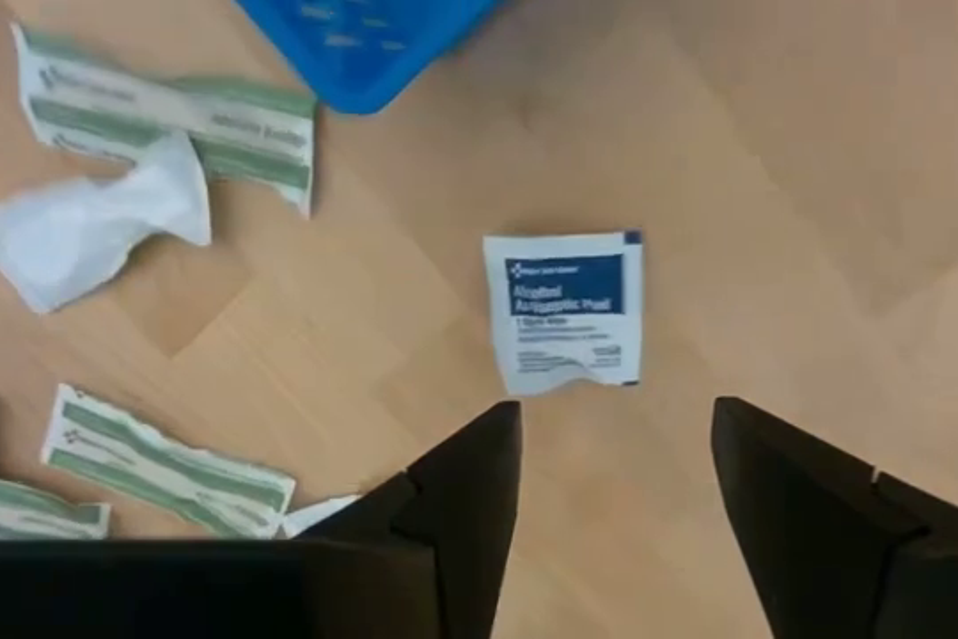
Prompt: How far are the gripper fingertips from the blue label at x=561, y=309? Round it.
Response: It's 7 centimeters.

